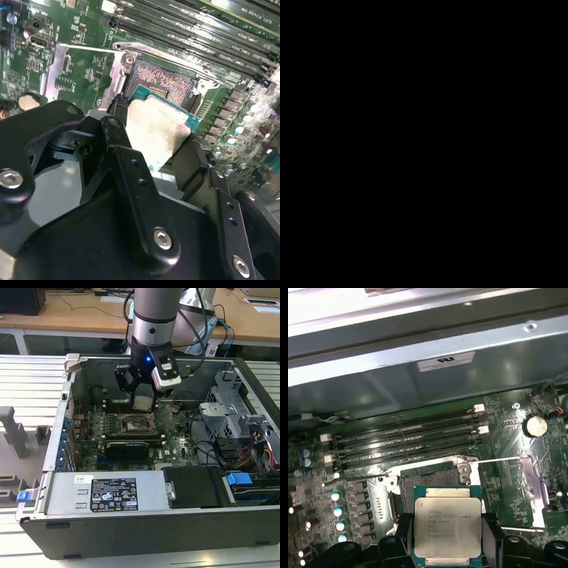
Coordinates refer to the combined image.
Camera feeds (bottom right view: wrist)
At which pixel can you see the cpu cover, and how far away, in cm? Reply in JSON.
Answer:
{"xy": [533, 488], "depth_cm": 22.6}

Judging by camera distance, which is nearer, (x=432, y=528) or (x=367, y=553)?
(x=367, y=553)

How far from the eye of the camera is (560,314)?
88mm

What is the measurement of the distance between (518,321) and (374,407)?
0.515 feet

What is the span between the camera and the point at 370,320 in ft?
0.29

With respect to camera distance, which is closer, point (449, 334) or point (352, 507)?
point (449, 334)

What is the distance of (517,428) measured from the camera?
0.23 metres

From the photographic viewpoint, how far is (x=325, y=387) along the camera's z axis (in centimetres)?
14.0

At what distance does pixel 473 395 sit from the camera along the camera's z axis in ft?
0.76

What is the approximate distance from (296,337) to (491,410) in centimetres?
18.4

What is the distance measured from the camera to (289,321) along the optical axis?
0.890 ft

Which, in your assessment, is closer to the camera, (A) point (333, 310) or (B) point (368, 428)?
(B) point (368, 428)

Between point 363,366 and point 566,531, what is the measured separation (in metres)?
0.24

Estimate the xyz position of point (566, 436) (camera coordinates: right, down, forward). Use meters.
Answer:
(0.138, 0.008, 0.230)

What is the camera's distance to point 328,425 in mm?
238

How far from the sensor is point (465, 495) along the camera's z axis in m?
0.15

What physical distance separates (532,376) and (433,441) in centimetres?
10.6

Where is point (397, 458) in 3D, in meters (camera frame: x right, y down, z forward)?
(-0.030, 0.030, 0.233)
